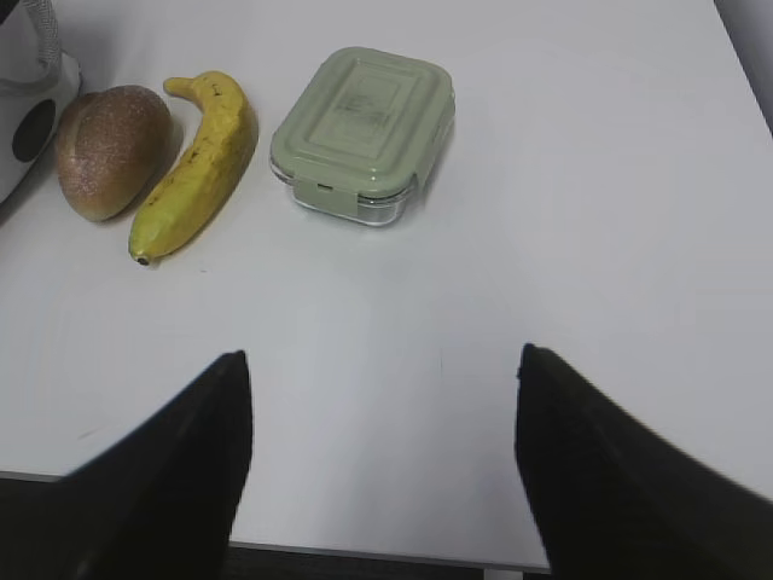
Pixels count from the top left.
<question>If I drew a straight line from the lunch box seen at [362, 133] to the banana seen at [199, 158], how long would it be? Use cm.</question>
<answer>11.8cm.</answer>
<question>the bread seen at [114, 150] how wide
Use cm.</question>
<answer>10.0cm.</answer>
